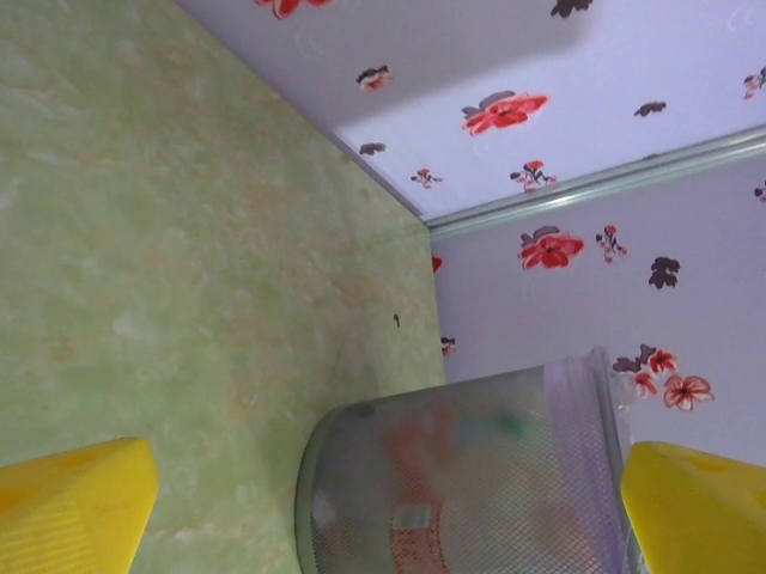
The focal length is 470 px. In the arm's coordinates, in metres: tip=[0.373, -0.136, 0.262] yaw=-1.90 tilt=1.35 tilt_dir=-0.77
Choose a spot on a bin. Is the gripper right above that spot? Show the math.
Bin: pixel (575, 443)
Spot straight below the gripper: left of the image
Offset right in the image ≈ 0.204 m
Offset up in the image ≈ 0.043 m
Image right, in the arm's axes = (cos(yaw), sin(yaw)) = (cos(-1.90), sin(-1.90)) = (-0.323, -0.946)
Image up, in the arm's axes = (-sin(yaw), cos(yaw)) = (0.946, -0.323)
Move = offset right × image right + offset up × image up = 0.204 × (-0.323, -0.946) + 0.043 × (0.946, -0.323) = (-0.025, -0.207) m
Target = tip + move = (0.373, -0.136) + (-0.025, -0.207) = (0.348, -0.343) m
Length of the move = √((-0.025)² + (-0.207)²) = 0.209 m
Lined up (within 0.02 m)? 0.209 ≥ 0.02, so no
